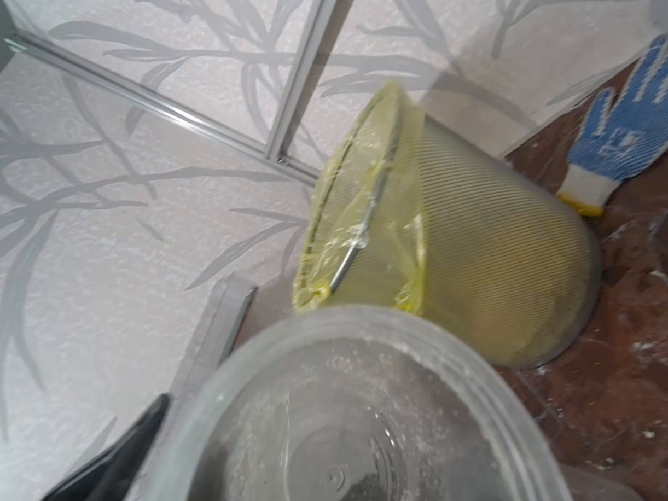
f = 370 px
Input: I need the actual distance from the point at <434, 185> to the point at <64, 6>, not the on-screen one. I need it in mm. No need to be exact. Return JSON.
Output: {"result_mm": 767}
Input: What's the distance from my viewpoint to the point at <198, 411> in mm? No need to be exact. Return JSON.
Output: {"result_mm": 69}
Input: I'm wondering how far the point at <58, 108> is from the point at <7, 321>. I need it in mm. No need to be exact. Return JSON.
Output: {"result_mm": 406}
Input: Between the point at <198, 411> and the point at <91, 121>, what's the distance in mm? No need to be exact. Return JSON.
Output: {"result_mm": 905}
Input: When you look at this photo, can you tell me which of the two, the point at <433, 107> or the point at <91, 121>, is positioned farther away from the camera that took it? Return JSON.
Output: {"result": "point at <91, 121>"}
